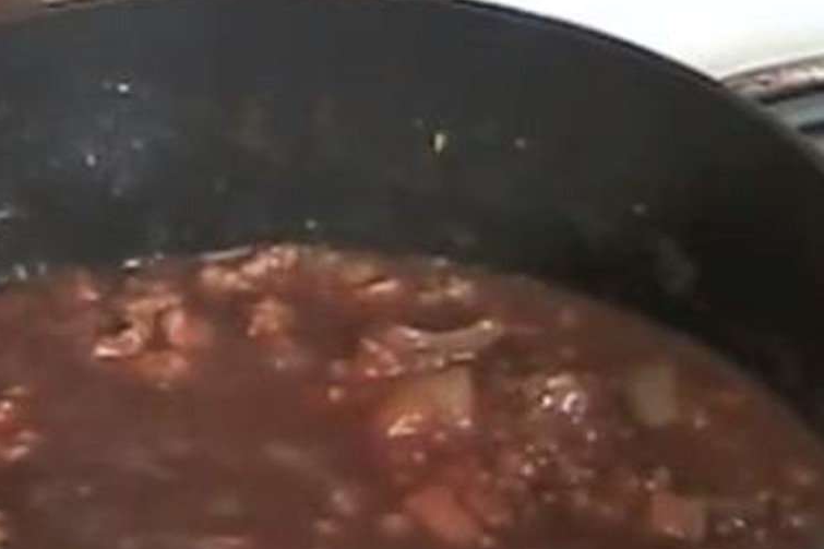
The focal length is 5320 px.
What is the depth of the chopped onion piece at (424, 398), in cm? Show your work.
Edges: (373, 416), (476, 407)
Physical size ~ 2.2 cm
Apparent size = sqrt((476 - 373)**2 + (416 - 407)**2) = 103 px
Distance from the camera = focal length * physical size / apparent size = 5320 * 2.2 / 103 = 113.6 cm
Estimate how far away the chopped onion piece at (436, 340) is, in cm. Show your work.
Edges: (369, 344), (504, 335)
Physical size ~ 2.9 cm
Apparent size = sqrt((504 - 369)**2 + (344 - 335)**2) = 135 px
Distance from the camera = focal length * physical size / apparent size = 5320 * 2.9 / 135 = 114.3 cm
